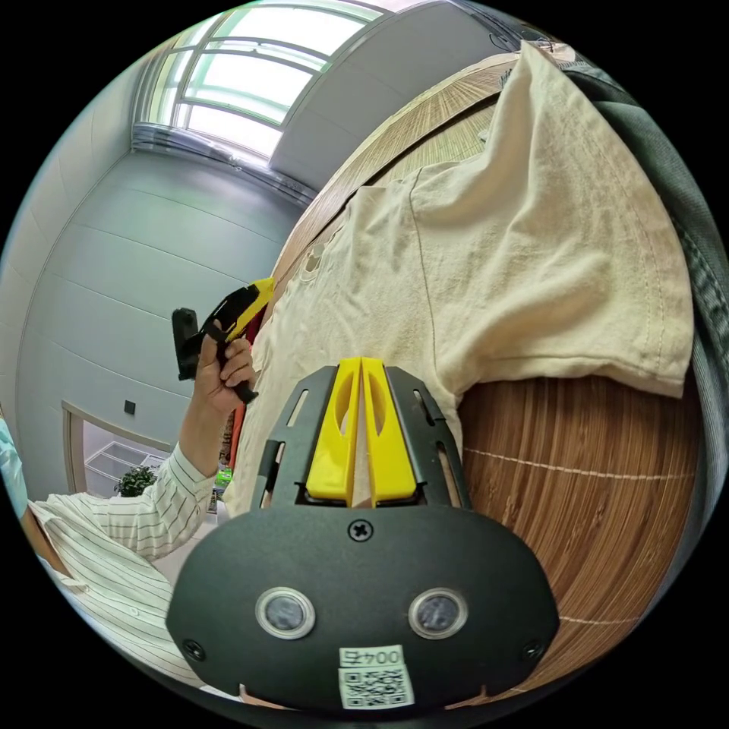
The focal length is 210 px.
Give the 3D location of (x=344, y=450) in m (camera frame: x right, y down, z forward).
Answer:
(-0.008, 0.028, 0.072)

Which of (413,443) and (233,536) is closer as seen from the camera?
(233,536)

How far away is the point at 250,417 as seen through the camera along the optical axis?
48.4cm

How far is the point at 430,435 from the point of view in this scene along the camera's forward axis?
0.08m

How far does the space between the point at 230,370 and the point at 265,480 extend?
232 millimetres

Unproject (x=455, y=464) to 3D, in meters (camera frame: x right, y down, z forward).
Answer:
(0.031, 0.033, 0.067)

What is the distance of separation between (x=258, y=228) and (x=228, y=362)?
88.10 inches

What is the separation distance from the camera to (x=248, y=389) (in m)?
0.27

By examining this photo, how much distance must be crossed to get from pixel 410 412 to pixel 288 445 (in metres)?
0.05

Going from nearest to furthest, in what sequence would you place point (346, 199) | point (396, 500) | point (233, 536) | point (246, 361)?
point (233, 536)
point (396, 500)
point (246, 361)
point (346, 199)

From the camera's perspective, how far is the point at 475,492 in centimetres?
9.0

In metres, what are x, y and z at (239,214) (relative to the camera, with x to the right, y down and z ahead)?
(-1.273, -1.568, 1.568)

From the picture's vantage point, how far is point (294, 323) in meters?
0.38

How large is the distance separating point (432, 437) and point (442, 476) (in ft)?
0.05

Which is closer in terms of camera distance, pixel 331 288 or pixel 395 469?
pixel 395 469

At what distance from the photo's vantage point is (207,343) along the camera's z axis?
0.724ft

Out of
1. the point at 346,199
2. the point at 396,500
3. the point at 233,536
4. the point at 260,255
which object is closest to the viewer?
the point at 233,536

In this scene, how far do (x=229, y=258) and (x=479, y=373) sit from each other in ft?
7.24

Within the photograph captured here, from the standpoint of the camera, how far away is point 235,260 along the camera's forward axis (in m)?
1.59

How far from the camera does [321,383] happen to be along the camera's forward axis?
0.329 feet

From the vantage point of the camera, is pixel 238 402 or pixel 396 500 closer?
pixel 396 500

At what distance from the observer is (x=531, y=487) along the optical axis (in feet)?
0.23
